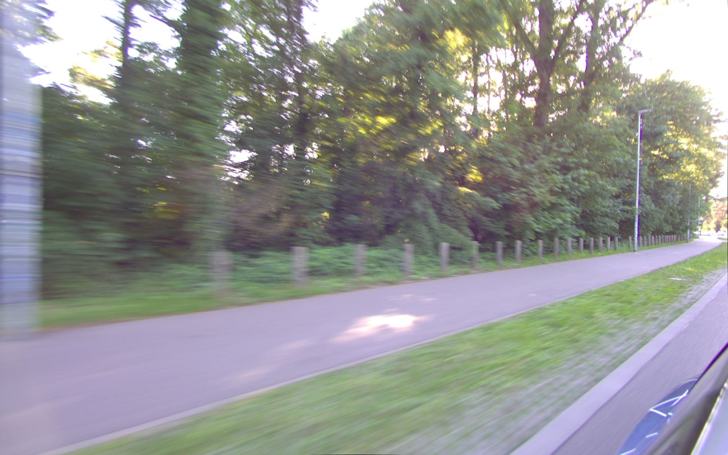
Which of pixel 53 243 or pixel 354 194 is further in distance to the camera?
pixel 354 194

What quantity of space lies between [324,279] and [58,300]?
191 inches

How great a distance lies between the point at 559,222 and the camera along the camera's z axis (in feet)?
58.0

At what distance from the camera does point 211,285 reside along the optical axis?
713 cm

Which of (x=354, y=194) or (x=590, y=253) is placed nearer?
(x=354, y=194)

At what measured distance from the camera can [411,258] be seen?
11.3m

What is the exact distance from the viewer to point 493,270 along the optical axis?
1181 cm

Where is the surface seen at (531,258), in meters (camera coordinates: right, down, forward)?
(6.99, 1.37, 15.25)

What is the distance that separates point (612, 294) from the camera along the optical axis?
812 cm

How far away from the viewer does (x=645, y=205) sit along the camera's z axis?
26346 millimetres

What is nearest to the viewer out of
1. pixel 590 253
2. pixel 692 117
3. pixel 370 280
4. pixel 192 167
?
pixel 192 167

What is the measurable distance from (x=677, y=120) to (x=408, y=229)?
114ft

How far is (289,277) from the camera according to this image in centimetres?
823

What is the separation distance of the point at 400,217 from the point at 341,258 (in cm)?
439

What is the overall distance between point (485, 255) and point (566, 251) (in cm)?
532

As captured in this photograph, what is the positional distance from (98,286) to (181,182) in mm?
2580

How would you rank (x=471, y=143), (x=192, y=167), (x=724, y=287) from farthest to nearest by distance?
(x=471, y=143)
(x=724, y=287)
(x=192, y=167)

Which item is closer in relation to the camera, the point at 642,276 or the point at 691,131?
the point at 642,276

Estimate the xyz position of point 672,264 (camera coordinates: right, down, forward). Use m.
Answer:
(12.33, 1.58, 14.82)

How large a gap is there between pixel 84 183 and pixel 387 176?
9.11 meters

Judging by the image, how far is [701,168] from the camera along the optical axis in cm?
3334

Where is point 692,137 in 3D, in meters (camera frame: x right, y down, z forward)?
(31.10, -7.67, 35.08)

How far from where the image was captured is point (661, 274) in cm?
1156
